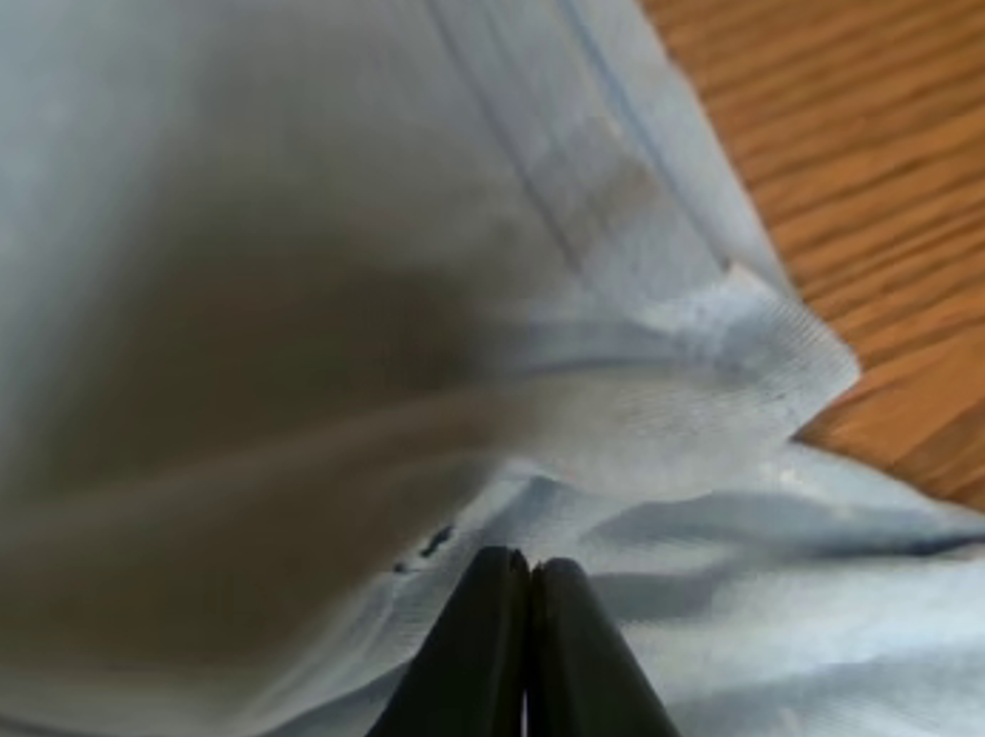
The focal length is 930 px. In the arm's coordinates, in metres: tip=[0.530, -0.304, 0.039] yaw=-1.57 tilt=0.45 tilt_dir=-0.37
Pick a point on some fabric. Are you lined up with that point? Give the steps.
Fabric: at (203, 283)
Spot straight below the gripper: (481, 491)
Error right in the picture ≈ -0.038 m
Error up in the picture ≈ 0.030 m
Picture right, in the arm's axes = (cos(yaw), sin(yaw)) = (cos(-1.57), sin(-1.57)) = (0.001, -1.000)
Picture up, in the arm's axes = (-sin(yaw), cos(yaw)) = (1.000, 0.001)
Move = error right × picture right + error up × picture up = -0.038 × (0.001, -1.000) + 0.030 × (1.000, 0.001) = (0.030, 0.038) m
Goal = tip + move = (0.530, -0.304) + (0.030, 0.038) = (0.560, -0.266) m
Distance to move = √(0.030² + 0.038²) = 0.048 m
Lined up (within 0.02 m)? 0.048 ≥ 0.02, so no
